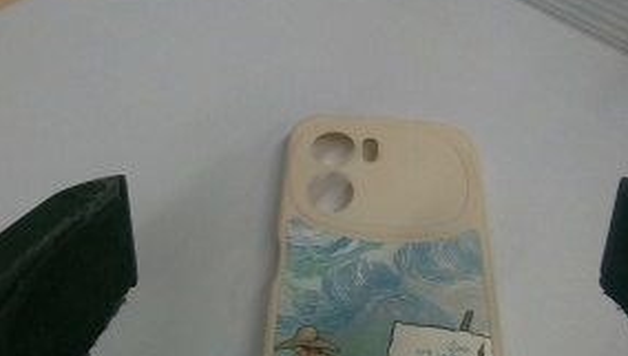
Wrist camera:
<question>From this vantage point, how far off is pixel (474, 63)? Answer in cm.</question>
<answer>It's roughly 25.1 cm from the lens.</answer>
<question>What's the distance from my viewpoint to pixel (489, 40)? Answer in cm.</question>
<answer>Pixel (489, 40) sits about 26.1 cm away.</answer>
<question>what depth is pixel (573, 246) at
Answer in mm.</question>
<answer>About 200 mm from the camera.</answer>
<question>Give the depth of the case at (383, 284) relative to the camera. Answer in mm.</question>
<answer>Roughly 182 mm.</answer>
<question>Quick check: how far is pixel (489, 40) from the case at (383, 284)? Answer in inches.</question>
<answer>It comes to 6.2 in.</answer>
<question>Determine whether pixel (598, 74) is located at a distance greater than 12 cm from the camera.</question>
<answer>yes</answer>
